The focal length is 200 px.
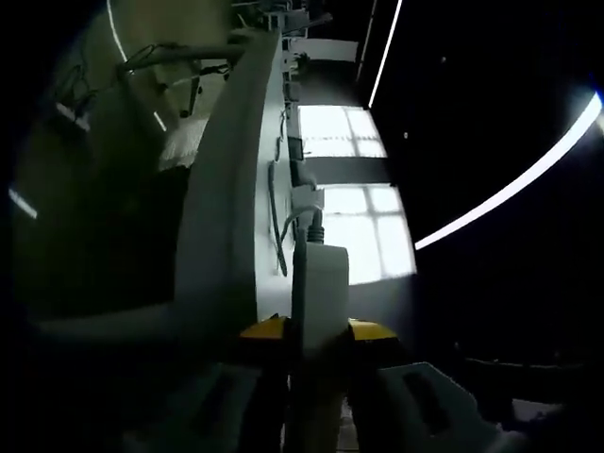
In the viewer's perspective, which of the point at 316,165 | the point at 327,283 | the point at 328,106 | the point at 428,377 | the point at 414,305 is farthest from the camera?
the point at 328,106

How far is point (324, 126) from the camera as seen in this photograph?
3.77 metres

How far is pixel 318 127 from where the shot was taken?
3.75 metres

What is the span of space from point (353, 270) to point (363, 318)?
0.72 m

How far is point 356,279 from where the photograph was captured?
8.950 feet

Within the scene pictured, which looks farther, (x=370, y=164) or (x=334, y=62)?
(x=334, y=62)

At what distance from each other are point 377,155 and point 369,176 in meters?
0.63

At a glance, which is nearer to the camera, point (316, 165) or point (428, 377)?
point (428, 377)

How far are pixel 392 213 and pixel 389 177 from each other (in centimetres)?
71.3

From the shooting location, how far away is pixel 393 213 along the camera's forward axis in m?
3.16

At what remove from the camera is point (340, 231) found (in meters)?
2.98

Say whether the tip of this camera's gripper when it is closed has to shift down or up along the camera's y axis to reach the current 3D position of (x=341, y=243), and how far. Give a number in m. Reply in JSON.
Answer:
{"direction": "down", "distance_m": 0.203}

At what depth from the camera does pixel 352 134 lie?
3754 millimetres

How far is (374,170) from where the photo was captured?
11.167ft

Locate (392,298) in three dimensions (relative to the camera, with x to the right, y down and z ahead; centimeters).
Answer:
(116.3, 107.2, 266.1)

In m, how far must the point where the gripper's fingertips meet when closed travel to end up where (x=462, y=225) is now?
2.24

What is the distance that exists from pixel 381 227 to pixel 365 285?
3.151ft

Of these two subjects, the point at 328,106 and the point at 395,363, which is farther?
the point at 328,106

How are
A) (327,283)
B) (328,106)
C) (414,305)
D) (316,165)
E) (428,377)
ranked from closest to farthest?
(428,377) → (327,283) → (414,305) → (316,165) → (328,106)

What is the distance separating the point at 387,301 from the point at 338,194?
184.9 cm

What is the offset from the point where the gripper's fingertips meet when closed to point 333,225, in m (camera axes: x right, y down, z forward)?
(0.299, -0.077, 2.890)

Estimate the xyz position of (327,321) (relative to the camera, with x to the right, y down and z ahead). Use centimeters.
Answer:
(0.7, 5.2, 10.0)

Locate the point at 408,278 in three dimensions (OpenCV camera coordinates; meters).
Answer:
(1.471, 0.814, 2.784)

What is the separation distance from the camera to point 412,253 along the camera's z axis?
2.93 metres

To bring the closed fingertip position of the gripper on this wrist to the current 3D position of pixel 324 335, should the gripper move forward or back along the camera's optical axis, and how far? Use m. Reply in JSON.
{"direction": "back", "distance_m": 0.028}

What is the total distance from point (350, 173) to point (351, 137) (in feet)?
3.24

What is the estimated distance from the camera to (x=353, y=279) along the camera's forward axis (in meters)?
2.73
